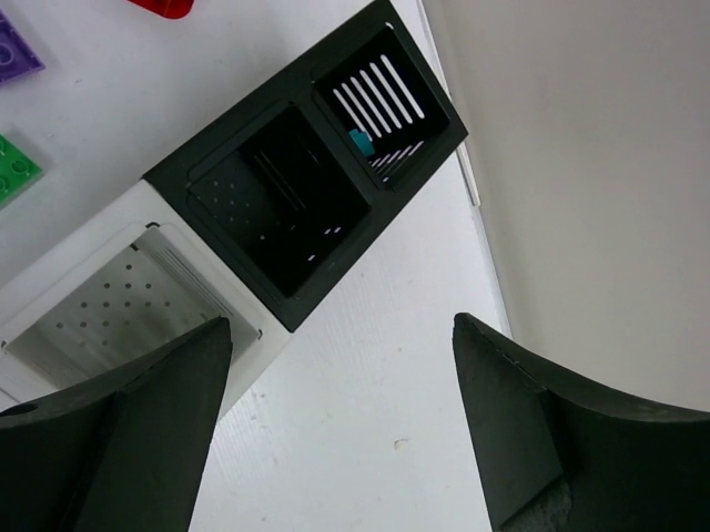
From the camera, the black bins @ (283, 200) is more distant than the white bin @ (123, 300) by 4.9 cm.
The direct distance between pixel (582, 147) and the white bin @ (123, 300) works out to 40.9 cm.
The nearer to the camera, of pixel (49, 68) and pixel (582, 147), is pixel (49, 68).
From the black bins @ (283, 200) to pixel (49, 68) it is 17.2 cm.
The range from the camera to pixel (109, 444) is 7.6 cm.
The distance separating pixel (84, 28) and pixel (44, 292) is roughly 21.7 cm.
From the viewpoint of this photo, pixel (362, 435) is 41.0 cm away.
